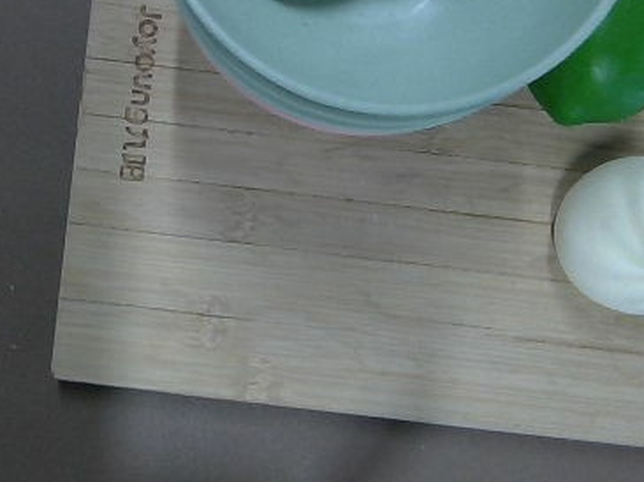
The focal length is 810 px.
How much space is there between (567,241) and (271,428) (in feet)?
0.461

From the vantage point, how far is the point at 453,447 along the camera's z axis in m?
0.356

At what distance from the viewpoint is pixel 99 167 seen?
31.6 centimetres

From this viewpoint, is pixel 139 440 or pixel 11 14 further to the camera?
pixel 139 440

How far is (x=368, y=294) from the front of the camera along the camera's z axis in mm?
331

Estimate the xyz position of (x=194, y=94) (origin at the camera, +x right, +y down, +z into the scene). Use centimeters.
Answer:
(-5.0, -5.8, 31.6)

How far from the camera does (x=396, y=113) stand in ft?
0.706

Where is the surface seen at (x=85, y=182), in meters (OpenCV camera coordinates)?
(-0.094, -0.023, 0.317)

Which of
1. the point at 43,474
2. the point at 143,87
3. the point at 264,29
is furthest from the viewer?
the point at 43,474

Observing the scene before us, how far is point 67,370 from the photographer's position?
32.4 cm

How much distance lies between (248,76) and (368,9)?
6.5cm

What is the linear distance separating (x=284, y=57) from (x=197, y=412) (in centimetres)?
16.8

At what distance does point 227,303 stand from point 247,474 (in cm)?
7.7

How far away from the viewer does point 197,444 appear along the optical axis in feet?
1.139

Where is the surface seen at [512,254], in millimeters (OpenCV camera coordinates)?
(75, 5, 335)

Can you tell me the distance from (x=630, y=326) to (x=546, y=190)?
63mm

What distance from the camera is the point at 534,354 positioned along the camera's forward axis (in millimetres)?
340

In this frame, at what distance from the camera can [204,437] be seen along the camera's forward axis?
347 mm

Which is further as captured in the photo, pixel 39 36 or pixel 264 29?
pixel 39 36

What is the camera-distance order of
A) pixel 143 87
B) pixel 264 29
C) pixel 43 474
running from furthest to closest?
pixel 43 474, pixel 143 87, pixel 264 29

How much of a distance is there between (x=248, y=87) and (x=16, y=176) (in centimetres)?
14.5

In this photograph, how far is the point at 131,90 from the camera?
31.4cm

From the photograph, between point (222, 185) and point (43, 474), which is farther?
point (43, 474)
